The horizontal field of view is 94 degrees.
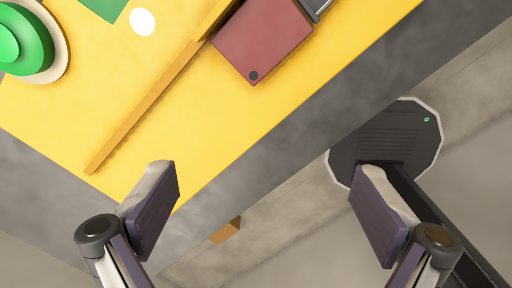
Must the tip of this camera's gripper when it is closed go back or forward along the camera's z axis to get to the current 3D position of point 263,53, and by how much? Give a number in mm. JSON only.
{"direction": "forward", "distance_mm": 246}

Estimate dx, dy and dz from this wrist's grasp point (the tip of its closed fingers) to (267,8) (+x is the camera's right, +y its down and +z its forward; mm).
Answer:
(12, -217, 217)

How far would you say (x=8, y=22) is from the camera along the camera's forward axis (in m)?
0.36

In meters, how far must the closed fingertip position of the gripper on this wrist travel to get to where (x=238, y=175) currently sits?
0.42

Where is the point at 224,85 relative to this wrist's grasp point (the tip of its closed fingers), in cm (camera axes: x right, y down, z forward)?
(-6.2, -12.6, 30.4)

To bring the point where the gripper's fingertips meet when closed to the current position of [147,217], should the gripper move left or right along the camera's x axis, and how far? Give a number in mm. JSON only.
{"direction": "left", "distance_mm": 50}

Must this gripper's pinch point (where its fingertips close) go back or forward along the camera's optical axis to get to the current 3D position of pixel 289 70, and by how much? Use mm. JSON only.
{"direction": "forward", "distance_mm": 289}

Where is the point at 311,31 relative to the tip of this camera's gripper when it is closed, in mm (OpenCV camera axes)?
(79, -190, 230)

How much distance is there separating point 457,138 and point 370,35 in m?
1.44

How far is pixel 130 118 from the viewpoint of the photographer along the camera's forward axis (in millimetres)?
458

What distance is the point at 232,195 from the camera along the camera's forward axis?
575mm

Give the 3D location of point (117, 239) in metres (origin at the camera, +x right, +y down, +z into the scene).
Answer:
(-0.048, 0.033, 0.084)

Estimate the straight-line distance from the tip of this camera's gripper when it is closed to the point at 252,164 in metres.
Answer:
0.40

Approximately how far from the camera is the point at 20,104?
467 mm

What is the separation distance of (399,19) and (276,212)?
1.51 metres

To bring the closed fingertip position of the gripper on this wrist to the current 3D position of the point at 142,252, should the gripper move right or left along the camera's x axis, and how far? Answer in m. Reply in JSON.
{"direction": "left", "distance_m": 0.051}

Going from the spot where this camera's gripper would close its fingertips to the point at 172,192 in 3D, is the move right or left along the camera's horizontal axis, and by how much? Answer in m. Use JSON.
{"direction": "left", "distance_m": 0.048}

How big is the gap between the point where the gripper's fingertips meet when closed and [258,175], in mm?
414

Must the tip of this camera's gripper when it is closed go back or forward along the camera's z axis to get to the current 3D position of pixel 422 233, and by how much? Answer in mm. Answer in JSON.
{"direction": "back", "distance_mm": 48}

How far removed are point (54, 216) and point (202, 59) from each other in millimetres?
579
